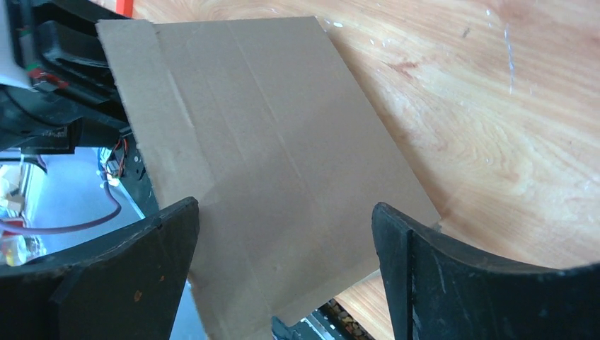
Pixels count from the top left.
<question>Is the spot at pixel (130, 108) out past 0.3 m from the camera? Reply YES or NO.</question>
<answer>NO</answer>
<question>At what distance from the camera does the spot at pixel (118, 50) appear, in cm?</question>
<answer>17.6 cm</answer>
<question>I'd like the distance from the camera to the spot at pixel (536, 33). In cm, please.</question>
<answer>19.1 cm</answer>
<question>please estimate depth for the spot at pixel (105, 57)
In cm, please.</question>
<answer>18.8 cm</answer>
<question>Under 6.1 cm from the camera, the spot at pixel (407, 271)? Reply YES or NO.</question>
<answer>NO</answer>
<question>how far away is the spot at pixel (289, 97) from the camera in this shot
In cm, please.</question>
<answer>20.8 cm</answer>
